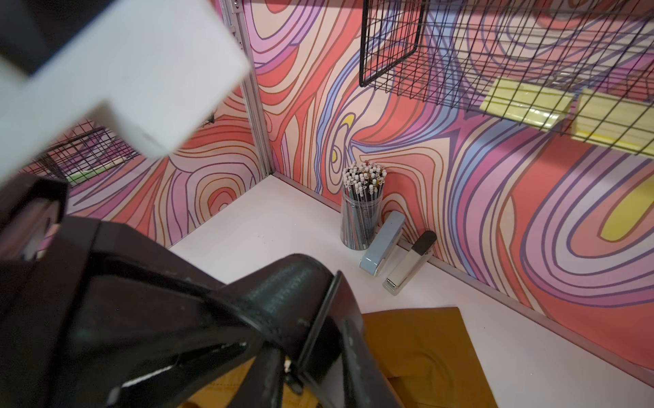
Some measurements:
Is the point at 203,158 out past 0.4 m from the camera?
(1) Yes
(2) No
(1) Yes
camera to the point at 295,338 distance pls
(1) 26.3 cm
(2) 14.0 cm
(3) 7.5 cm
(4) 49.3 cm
(3) 7.5 cm
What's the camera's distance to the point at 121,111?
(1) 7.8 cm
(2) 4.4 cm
(2) 4.4 cm
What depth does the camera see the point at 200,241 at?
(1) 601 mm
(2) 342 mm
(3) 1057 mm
(1) 601 mm
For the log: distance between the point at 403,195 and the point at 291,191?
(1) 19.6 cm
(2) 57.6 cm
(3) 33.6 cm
(3) 33.6 cm
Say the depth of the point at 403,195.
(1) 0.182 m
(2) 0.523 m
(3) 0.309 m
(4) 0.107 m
(2) 0.523 m
